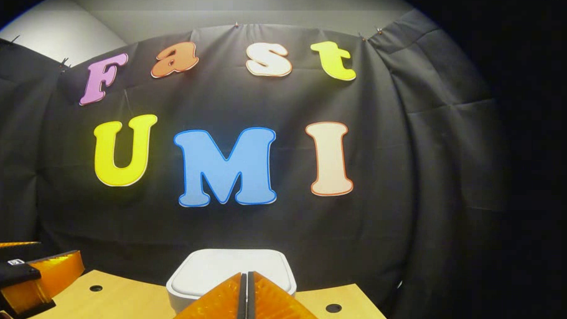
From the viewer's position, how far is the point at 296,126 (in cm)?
72.1

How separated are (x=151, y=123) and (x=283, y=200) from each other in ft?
1.899

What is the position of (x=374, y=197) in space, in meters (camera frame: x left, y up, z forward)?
(-0.364, -0.154, 0.719)

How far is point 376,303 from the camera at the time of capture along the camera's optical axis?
1.999ft

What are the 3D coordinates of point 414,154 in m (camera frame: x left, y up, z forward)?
(-0.555, 0.051, 0.710)

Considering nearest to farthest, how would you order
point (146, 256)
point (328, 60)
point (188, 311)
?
point (188, 311)
point (146, 256)
point (328, 60)

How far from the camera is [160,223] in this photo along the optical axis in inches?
22.74

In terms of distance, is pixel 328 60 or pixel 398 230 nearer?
pixel 398 230

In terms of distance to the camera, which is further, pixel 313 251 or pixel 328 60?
pixel 328 60

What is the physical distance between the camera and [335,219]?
2.292 feet

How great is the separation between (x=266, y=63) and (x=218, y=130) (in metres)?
0.375

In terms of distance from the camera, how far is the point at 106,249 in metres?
0.492

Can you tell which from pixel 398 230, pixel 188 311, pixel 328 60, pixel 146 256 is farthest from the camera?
pixel 328 60

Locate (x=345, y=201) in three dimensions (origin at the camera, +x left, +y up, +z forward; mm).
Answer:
(-237, -170, 715)

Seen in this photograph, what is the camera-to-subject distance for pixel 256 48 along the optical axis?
2.393 ft

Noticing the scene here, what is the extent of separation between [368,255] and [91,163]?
1204 millimetres

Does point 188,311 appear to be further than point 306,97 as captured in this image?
No

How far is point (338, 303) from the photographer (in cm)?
47.8

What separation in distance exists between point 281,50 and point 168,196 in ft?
2.638

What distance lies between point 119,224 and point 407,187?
46.00 inches

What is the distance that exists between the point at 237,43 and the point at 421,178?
0.978 metres

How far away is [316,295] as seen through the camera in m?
0.533

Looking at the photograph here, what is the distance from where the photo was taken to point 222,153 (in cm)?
65.1
